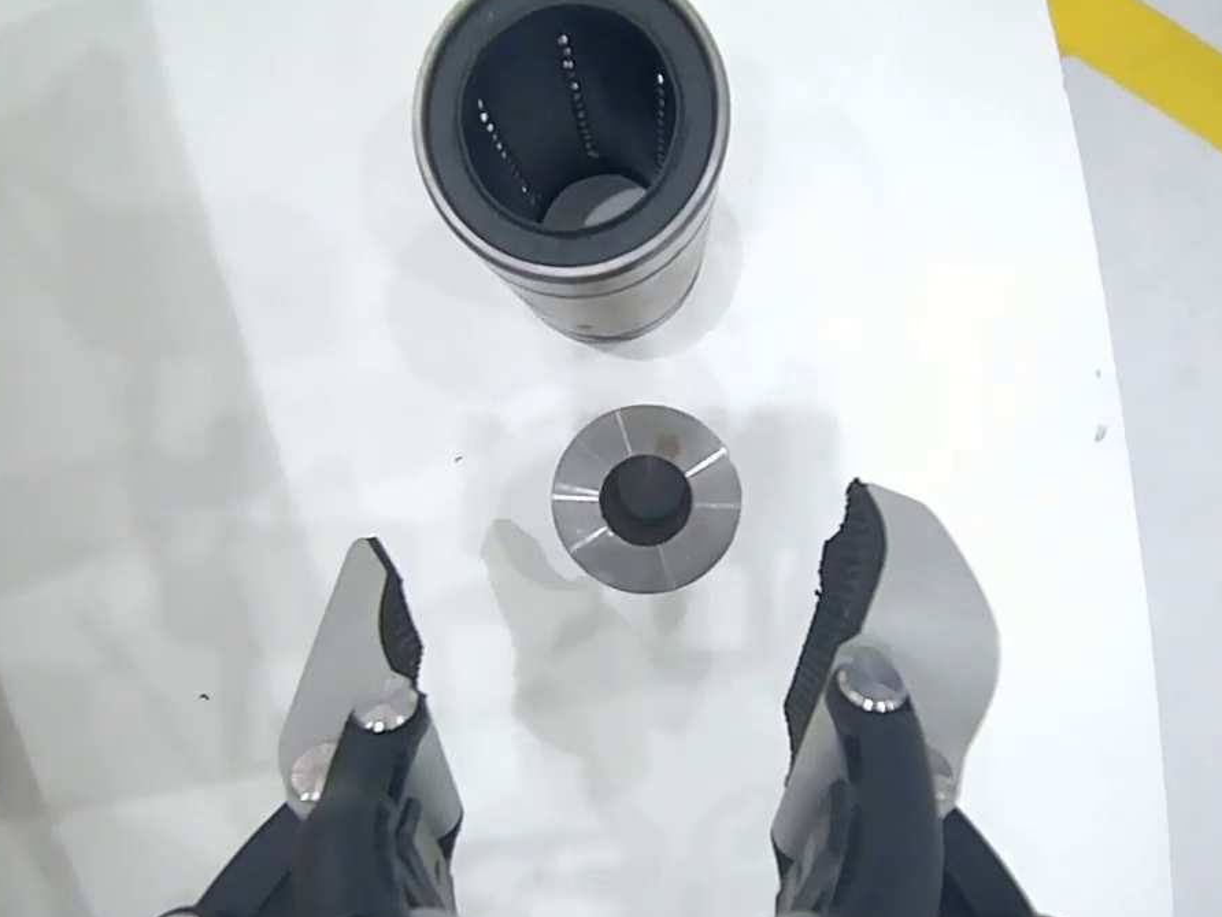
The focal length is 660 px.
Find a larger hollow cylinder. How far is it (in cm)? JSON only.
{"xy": [573, 152], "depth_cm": 15.1}
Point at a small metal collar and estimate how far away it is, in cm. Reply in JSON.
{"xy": [645, 496], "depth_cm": 12.9}
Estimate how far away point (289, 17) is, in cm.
16.4
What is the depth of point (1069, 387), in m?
0.168
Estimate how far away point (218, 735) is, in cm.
19.5
